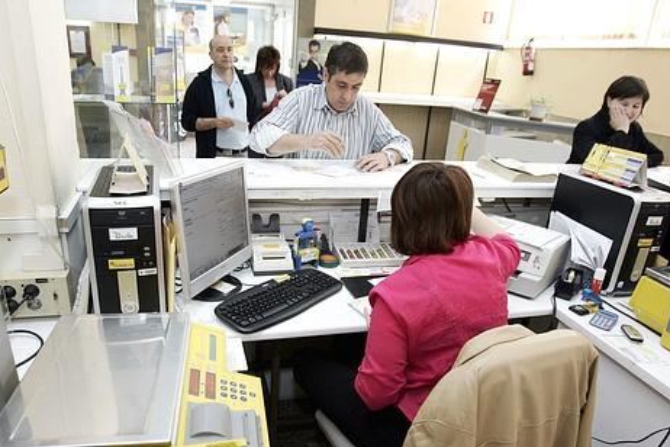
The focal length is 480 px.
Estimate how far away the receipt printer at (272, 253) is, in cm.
172.9
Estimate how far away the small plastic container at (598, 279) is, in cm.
168.0
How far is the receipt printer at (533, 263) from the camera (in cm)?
168.9
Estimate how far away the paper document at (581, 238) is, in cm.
175.2
